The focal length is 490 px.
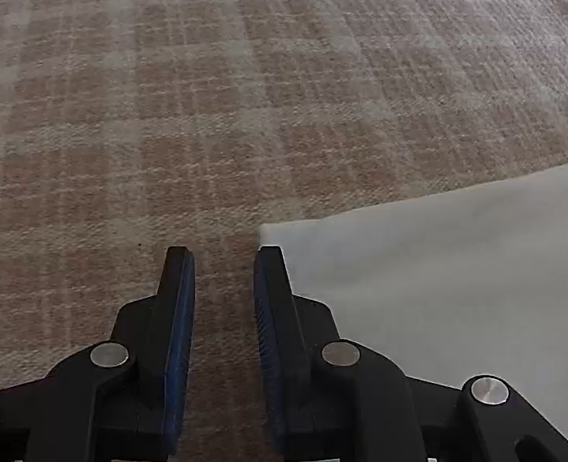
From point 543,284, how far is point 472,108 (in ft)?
0.287

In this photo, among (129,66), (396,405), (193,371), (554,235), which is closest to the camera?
(396,405)

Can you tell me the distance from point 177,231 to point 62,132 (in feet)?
0.189

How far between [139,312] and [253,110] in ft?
0.334

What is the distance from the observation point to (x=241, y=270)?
14.4 cm

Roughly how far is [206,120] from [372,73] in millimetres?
74

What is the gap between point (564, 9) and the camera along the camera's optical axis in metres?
0.259

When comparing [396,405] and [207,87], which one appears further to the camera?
[207,87]

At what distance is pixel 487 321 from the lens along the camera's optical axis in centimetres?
12.9

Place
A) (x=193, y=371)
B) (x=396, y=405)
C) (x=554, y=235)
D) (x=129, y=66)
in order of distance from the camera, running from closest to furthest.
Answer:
(x=396, y=405)
(x=193, y=371)
(x=554, y=235)
(x=129, y=66)

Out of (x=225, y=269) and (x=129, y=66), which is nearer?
(x=225, y=269)

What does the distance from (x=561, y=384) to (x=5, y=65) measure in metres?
0.230

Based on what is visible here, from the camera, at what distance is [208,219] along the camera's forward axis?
151mm

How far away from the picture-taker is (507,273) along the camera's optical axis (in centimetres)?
13.8

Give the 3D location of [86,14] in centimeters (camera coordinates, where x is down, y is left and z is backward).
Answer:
(-9.4, 8.7, -18.6)

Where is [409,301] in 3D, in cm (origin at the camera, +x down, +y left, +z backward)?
(2.0, -3.5, -13.1)

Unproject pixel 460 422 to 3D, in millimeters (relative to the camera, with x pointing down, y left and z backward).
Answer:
(31, -28, -70)

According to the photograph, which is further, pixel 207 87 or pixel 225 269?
pixel 207 87

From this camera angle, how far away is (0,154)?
0.147 metres

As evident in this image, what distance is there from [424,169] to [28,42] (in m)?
0.170

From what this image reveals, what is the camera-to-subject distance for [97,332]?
0.128 meters

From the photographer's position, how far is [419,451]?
2.42 inches

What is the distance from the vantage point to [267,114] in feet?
0.564
